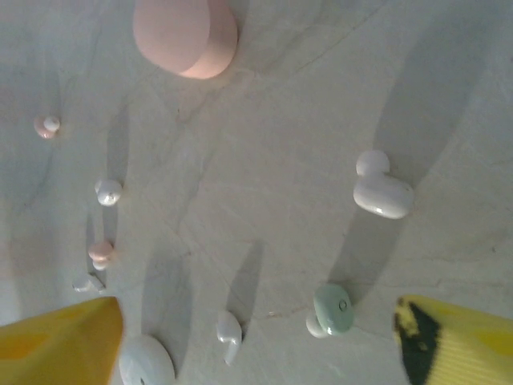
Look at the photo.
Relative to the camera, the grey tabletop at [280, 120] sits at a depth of 15.0 cm.
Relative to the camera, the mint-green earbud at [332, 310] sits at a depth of 13.2 cm.
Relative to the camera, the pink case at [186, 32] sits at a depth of 14.5 cm.
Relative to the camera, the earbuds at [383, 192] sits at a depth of 11.7 cm.
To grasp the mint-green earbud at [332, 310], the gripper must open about 1.6 cm.
